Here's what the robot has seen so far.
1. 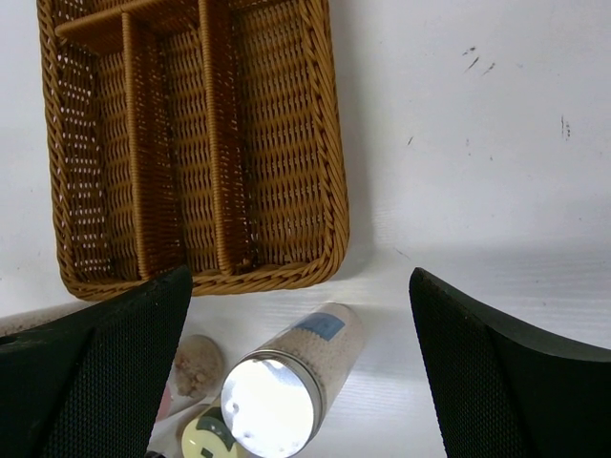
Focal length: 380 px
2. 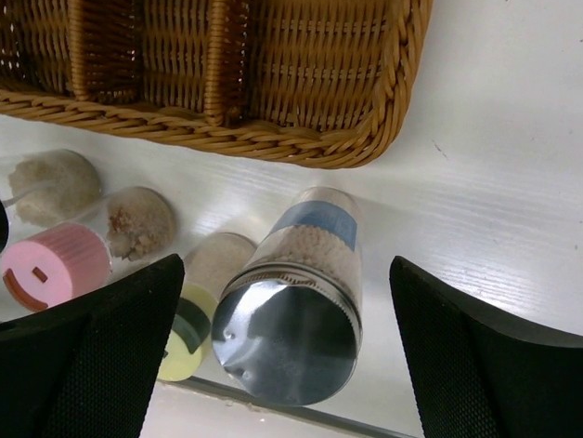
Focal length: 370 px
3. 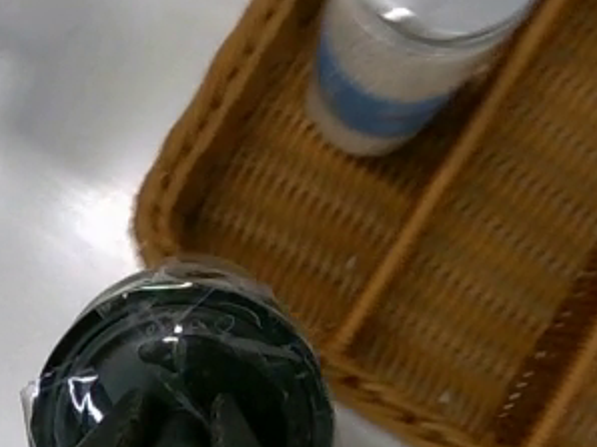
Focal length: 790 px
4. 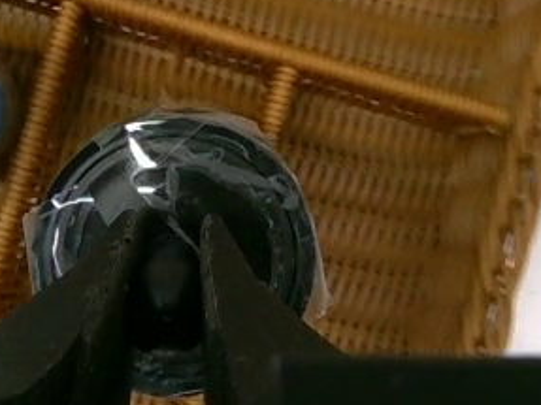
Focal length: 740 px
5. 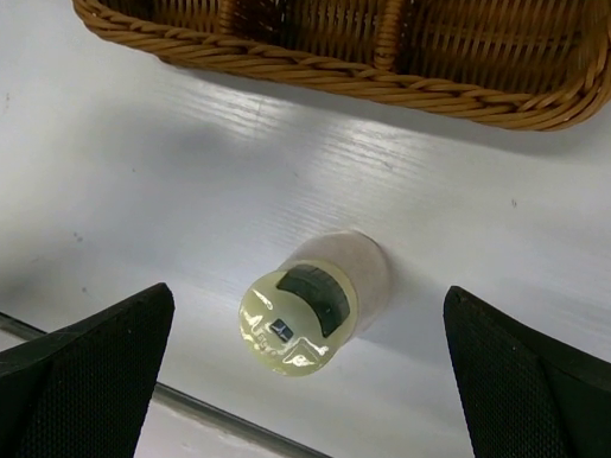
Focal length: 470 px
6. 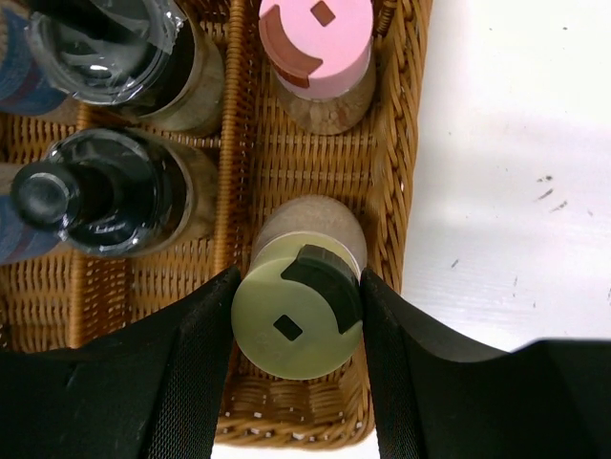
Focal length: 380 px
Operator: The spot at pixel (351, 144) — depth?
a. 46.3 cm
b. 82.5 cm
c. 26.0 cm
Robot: c
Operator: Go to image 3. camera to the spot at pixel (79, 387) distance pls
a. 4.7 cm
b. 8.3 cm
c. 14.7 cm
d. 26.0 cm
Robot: c
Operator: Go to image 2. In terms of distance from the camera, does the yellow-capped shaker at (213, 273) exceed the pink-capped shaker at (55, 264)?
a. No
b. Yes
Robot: b
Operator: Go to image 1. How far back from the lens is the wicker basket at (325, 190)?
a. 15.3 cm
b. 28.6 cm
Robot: b
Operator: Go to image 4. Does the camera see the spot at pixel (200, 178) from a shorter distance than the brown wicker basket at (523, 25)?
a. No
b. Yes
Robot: b
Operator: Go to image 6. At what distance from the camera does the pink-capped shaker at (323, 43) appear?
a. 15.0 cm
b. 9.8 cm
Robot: a
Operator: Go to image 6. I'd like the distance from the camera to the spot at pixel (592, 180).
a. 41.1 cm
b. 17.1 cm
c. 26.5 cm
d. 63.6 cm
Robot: c
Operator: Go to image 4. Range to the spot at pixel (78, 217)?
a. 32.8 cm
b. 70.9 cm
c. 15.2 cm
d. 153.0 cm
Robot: c
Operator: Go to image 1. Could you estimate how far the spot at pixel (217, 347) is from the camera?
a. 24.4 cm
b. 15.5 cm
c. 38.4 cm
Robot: c
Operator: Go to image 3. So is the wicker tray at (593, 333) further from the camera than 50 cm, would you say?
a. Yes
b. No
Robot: b
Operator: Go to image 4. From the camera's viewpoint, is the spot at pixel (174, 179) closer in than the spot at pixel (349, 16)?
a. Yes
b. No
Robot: a
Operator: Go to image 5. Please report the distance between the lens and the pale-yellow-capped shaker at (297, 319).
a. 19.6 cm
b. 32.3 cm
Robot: a
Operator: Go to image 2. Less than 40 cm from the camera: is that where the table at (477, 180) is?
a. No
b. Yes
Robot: b
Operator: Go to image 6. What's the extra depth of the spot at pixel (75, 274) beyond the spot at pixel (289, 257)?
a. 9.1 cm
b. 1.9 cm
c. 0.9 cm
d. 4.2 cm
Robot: a
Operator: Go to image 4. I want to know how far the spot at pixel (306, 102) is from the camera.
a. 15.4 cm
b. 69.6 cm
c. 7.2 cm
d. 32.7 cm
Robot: d
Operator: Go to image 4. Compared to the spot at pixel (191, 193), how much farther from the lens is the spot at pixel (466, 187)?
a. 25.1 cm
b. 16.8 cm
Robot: b
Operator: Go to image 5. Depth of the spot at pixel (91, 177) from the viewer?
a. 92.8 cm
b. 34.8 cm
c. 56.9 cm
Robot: b
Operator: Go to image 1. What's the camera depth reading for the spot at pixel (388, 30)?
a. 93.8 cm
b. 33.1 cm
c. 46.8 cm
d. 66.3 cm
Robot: b
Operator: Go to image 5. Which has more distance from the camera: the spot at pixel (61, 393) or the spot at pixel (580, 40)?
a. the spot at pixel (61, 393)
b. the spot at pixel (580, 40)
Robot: b
